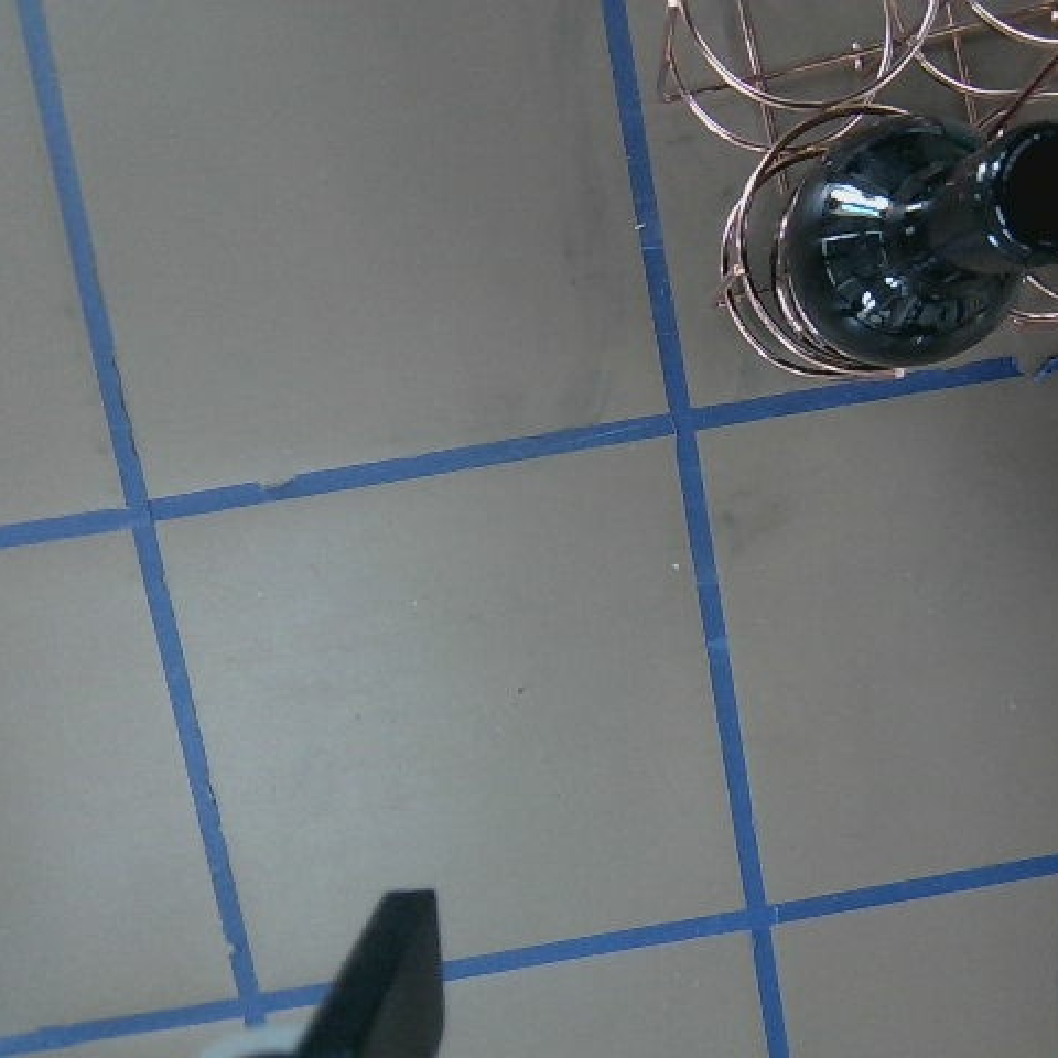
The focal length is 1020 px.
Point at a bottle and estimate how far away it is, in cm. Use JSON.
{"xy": [915, 230], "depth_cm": 26.3}
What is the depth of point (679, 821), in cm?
48.1
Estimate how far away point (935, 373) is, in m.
0.457
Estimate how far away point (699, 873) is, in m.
0.485
